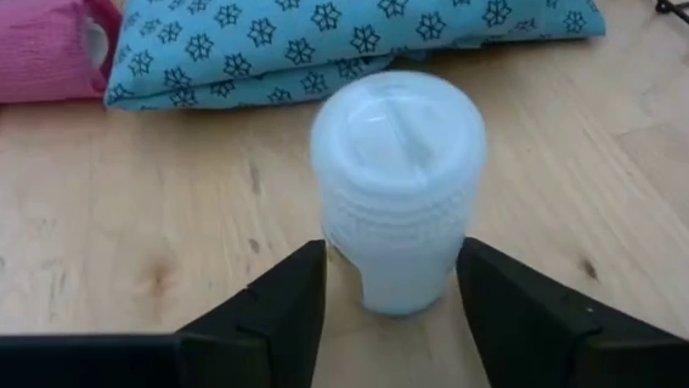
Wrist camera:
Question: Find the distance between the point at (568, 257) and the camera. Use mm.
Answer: The camera is 109mm from the point at (568, 257).

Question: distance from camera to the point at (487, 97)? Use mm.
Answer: Approximately 146mm.

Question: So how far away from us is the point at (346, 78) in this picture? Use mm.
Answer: It's 149mm away.

